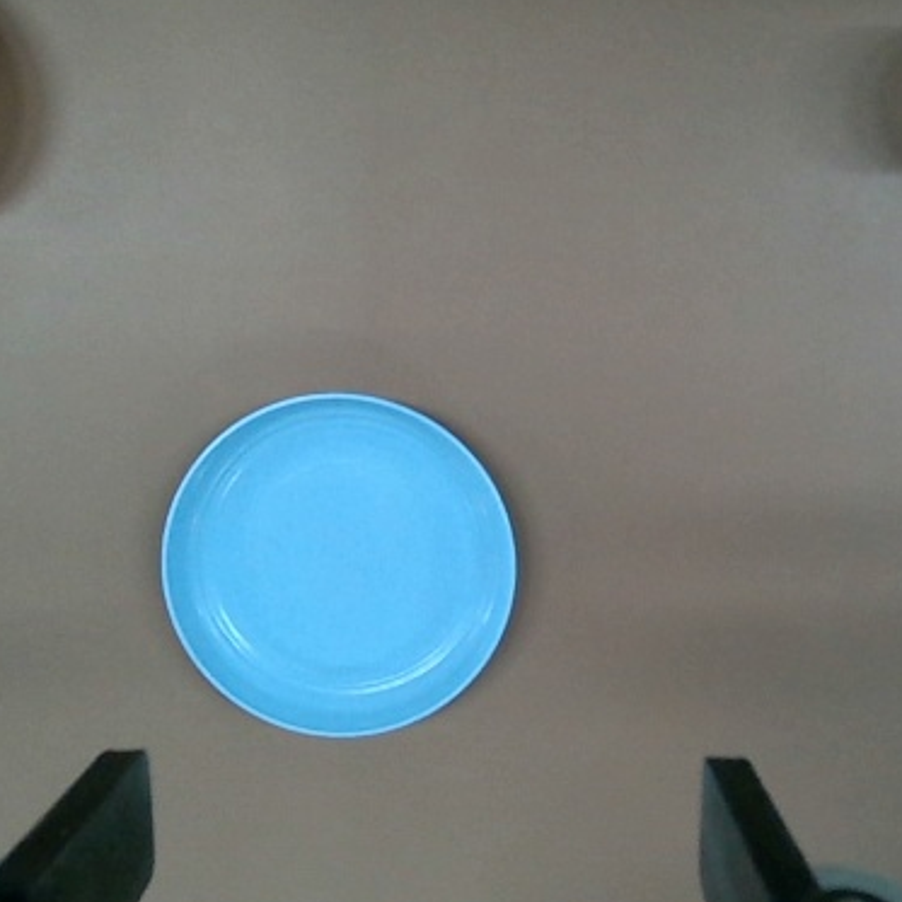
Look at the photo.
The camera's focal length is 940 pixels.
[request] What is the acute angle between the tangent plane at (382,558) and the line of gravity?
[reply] 89 deg
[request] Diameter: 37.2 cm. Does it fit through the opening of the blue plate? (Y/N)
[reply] N
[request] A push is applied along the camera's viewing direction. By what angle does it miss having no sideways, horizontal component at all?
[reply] 8 deg
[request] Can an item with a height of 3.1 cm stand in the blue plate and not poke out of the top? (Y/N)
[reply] N
